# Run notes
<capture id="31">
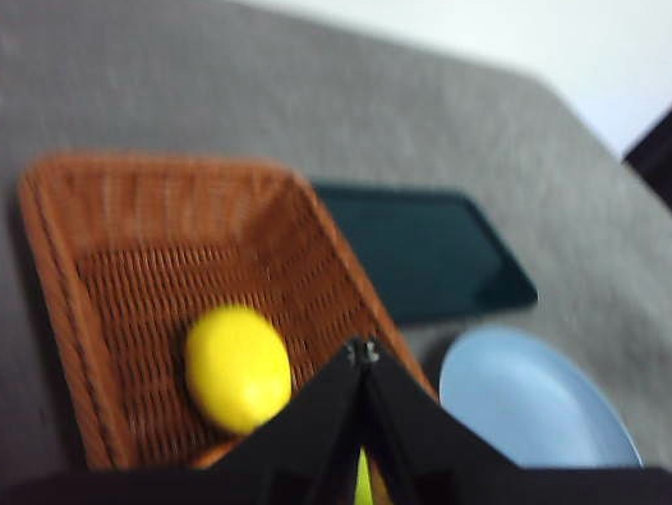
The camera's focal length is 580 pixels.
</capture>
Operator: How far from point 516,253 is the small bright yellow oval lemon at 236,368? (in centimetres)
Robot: 42.5 cm or so.
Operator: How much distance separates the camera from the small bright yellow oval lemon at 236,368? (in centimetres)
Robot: 31.0 cm or so.
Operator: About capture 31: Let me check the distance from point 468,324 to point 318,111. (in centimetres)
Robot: Around 29.2 cm, point to point.
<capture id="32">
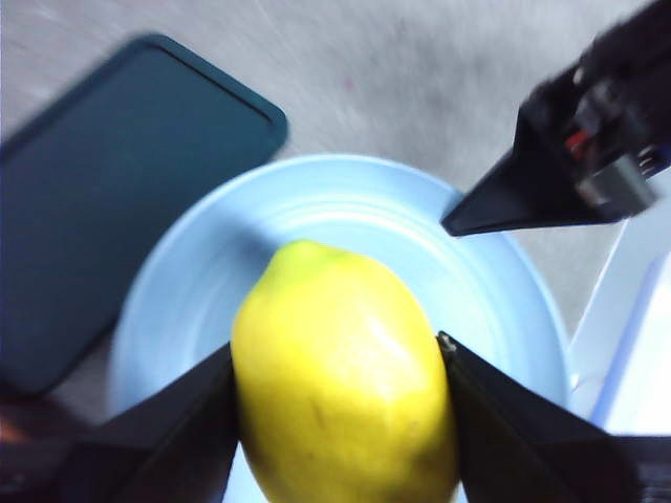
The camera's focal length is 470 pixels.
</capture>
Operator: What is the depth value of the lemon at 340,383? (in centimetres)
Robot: Somewhere near 9.3 cm.
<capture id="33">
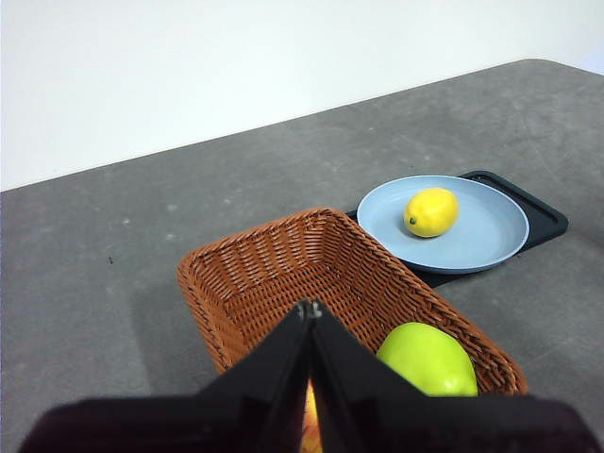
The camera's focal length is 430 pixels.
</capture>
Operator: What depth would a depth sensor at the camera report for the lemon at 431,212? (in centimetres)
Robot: 50.1 cm from the camera.
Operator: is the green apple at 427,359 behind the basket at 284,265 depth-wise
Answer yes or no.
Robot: No
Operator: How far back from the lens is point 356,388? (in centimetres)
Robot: Looks like 8.0 cm.
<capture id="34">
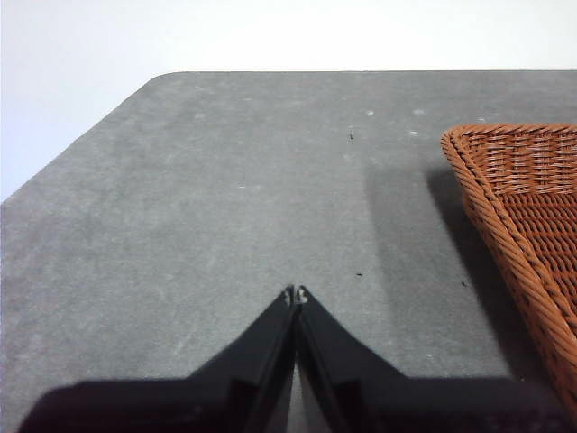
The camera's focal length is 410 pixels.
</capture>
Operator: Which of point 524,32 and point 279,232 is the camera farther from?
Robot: It's point 524,32.
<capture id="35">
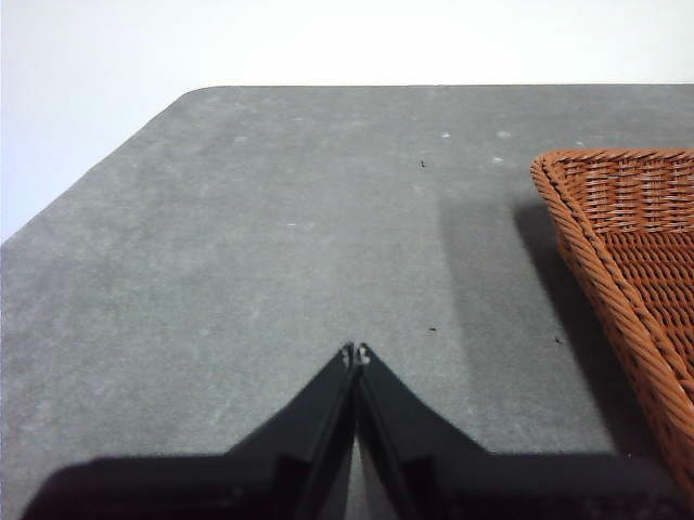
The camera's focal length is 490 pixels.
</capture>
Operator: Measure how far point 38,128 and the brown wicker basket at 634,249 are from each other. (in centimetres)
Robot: 83.7 cm
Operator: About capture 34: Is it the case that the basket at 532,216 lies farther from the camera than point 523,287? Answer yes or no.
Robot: Yes
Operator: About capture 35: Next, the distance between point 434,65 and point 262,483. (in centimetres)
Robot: I get 73.4 cm.
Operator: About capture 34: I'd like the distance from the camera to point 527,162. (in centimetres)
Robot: 36.7 cm.
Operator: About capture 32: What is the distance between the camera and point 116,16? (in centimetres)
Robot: Roughly 42.1 cm from the viewpoint.
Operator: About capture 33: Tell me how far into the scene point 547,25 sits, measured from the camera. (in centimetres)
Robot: Somewhere near 103.4 cm.
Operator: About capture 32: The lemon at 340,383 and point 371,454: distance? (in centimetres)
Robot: ~1.5 cm
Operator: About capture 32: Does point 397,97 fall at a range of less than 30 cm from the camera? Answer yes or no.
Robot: No
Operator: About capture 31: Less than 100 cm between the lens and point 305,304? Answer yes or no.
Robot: Yes
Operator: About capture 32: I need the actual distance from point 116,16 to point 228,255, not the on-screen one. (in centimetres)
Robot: Just about 29.7 cm.
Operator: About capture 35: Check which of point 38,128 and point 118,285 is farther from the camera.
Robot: Point 38,128 is further away.
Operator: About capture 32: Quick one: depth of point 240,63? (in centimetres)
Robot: Maybe 41.1 cm.
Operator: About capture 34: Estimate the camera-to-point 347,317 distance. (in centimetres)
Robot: 27.0 cm or so.
